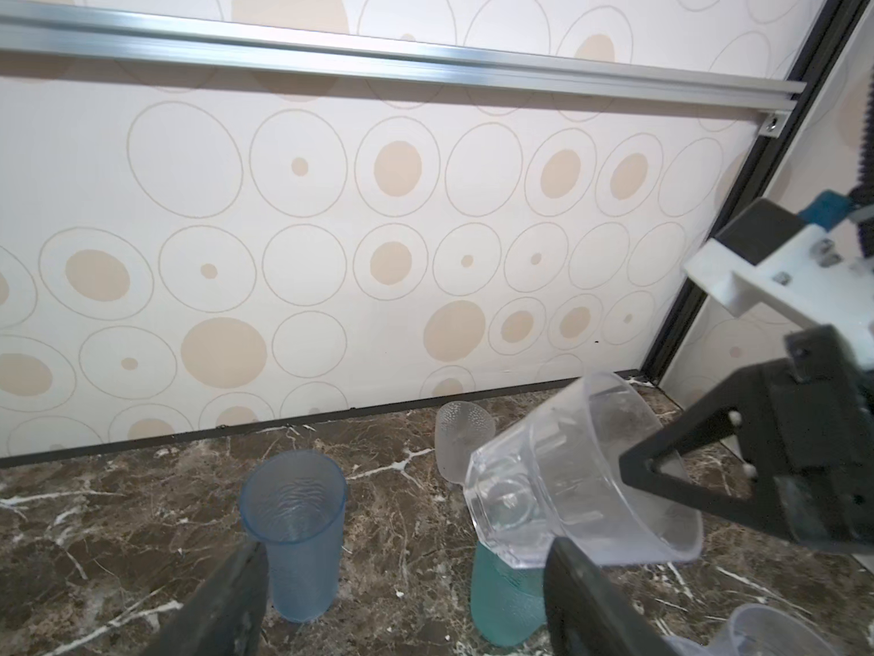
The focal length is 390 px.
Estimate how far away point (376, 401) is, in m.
0.640
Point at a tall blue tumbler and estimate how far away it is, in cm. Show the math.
Position in the image: (294, 490)
Edges: (283, 617), (296, 450)
Span in pixels = √((296 − 283)² + (617 − 450)²) = 168 px
Actual span ≈ 14.3 cm
Depth = focal length × actual span ÷ span in pixels = 390 × 14.3 ÷ 168 = 33.2 cm
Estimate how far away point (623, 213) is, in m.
0.578
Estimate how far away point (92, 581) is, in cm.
37.7
